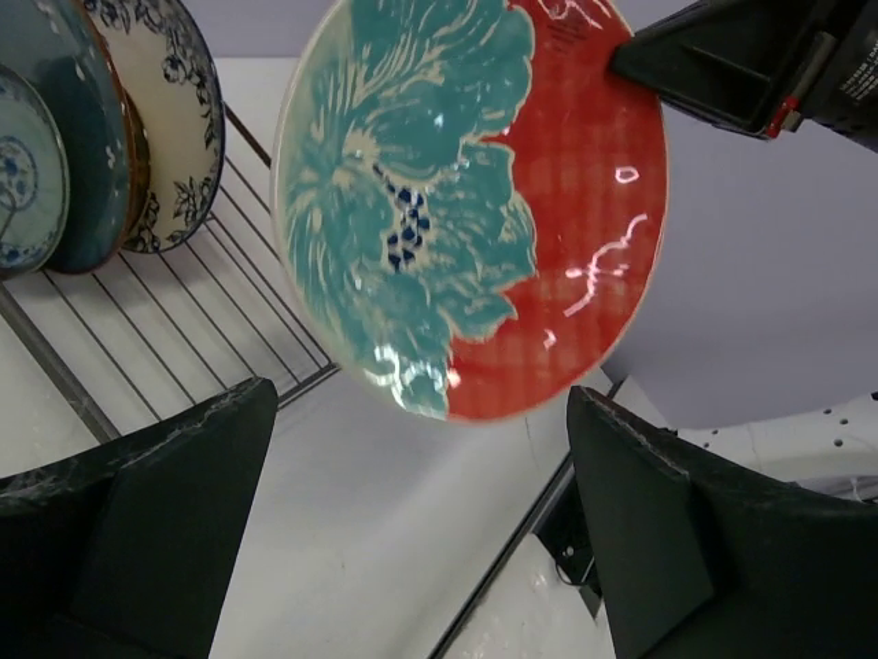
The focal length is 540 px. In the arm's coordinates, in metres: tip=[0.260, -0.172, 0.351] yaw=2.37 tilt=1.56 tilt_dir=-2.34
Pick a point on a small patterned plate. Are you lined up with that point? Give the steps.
Small patterned plate: pixel (25, 172)
Where the gripper would land if it went straight down: (154, 609)
Error right in the picture ≈ -0.188 m
Error up in the picture ≈ 0.246 m
Picture right, in the arm's axes = (cos(yaw), sin(yaw)) = (cos(2.37), sin(2.37)) = (-0.717, 0.697)
Picture up, in the arm's axes = (-sin(yaw), cos(yaw)) = (-0.697, -0.717)
Move = error right * picture right + error up * picture up = -0.188 * (-0.717, 0.697) + 0.246 * (-0.697, -0.717) = (-0.037, -0.307) m
Target = tip + move = (0.260, -0.172) + (-0.037, -0.307) = (0.223, -0.479) m
Length of the move = sqrt((-0.037)^2 + (-0.307)^2) = 0.309 m
Lined up (within 0.02 m)? 0.309 >= 0.02, so no
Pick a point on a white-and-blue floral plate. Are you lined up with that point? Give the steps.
White-and-blue floral plate: pixel (172, 131)
Where the gripper would land if it went straight down: (154, 609)
Error right in the picture ≈ -0.113 m, after correcting for the viewing angle (in raw pixels, the point is right of the landing spot)
Error up in the picture ≈ 0.286 m
Picture right, in the arm's axes = (cos(yaw), sin(yaw)) = (cos(2.37), sin(2.37)) = (-0.717, 0.697)
Picture up, in the arm's axes = (-sin(yaw), cos(yaw)) = (-0.697, -0.717)
Move = error right * picture right + error up * picture up = -0.113 * (-0.717, 0.697) + 0.286 * (-0.697, -0.717) = (-0.118, -0.284) m
Target = tip + move = (0.260, -0.172) + (-0.118, -0.284) = (0.142, -0.456) m
Length of the move = sqrt((-0.118)^2 + (-0.284)^2) = 0.308 m
Lined up (within 0.02 m)? 0.308 >= 0.02, so no
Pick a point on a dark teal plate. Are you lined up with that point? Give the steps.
Dark teal plate: pixel (89, 151)
Where the gripper would land if it went straight down: (154, 609)
Error right in the picture ≈ -0.151 m
Error up in the picture ≈ 0.246 m
Picture right, in the arm's axes = (cos(yaw), sin(yaw)) = (cos(2.37), sin(2.37)) = (-0.717, 0.697)
Picture up, in the arm's axes = (-sin(yaw), cos(yaw)) = (-0.697, -0.717)
Move = error right * picture right + error up * picture up = -0.151 * (-0.717, 0.697) + 0.246 * (-0.697, -0.717) = (-0.063, -0.282) m
Target = tip + move = (0.260, -0.172) + (-0.063, -0.282) = (0.197, -0.454) m
Length of the move = sqrt((-0.063)^2 + (-0.282)^2) = 0.289 m
Lined up (within 0.02 m)? 0.289 >= 0.02, so no
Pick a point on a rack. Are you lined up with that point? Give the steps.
Rack: pixel (151, 343)
Where the gripper would land if it went straight down: (154, 609)
Error right in the picture ≈ -0.068 m
Error up in the picture ≈ 0.198 m
Picture right, in the arm's axes = (cos(yaw), sin(yaw)) = (cos(2.37), sin(2.37)) = (-0.717, 0.697)
Picture up, in the arm's axes = (-sin(yaw), cos(yaw)) = (-0.697, -0.717)
Move = error right * picture right + error up * picture up = -0.068 * (-0.717, 0.697) + 0.198 * (-0.697, -0.717) = (-0.089, -0.189) m
Target = tip + move = (0.260, -0.172) + (-0.089, -0.189) = (0.171, -0.361) m
Length of the move = sqrt((-0.089)^2 + (-0.189)^2) = 0.209 m
Lined up (within 0.02 m)? 0.209 >= 0.02, so no
